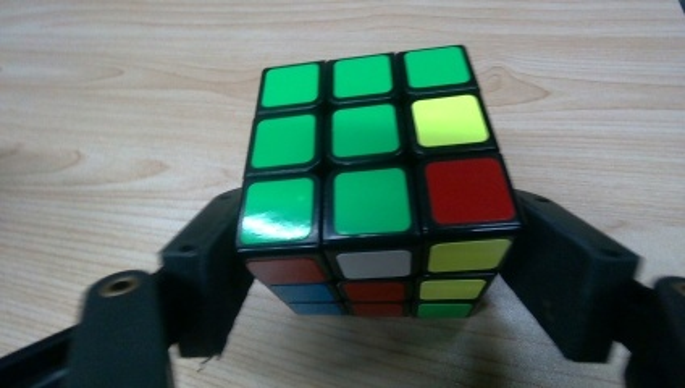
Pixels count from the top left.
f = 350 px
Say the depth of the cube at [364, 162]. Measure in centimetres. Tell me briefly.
From the viewpoint of this photo, the cube at [364, 162] is 7 cm away.

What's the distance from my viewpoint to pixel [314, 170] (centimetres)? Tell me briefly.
The z-distance from the camera to pixel [314, 170] is 7 cm.

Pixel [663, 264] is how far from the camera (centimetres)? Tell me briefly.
The distance between the lens and pixel [663, 264] is 11 cm.

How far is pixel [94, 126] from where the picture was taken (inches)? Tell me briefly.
Seen from the camera, pixel [94, 126] lies at a depth of 7 in.

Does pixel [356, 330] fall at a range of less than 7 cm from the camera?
no

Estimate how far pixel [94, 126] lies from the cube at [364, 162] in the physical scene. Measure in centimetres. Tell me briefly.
Going straight from the cube at [364, 162] to pixel [94, 126] covers 18 cm.

